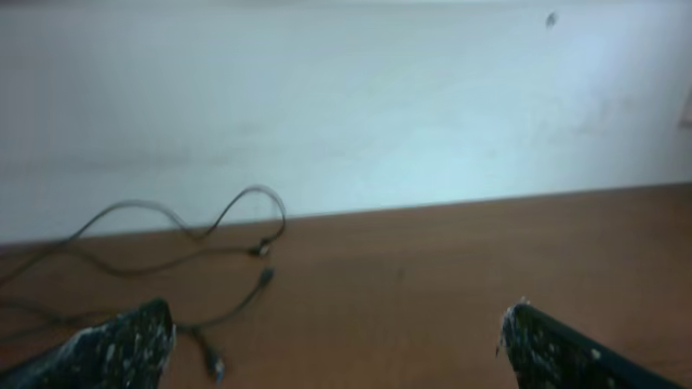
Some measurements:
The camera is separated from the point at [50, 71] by 20.3 inches.
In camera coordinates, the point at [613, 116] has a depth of 27.2 inches.
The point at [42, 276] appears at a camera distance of 19.8 inches.
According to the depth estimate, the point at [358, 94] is 23.6 inches from the camera.
